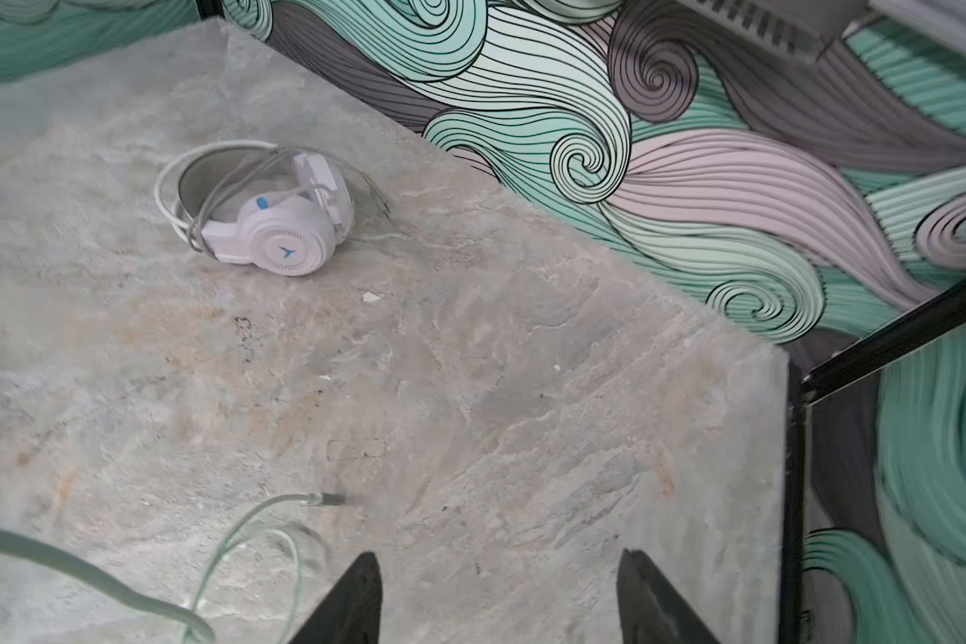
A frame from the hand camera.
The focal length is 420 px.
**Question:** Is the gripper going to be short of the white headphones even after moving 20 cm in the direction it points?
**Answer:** yep

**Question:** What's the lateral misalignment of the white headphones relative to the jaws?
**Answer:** left 22.6 cm

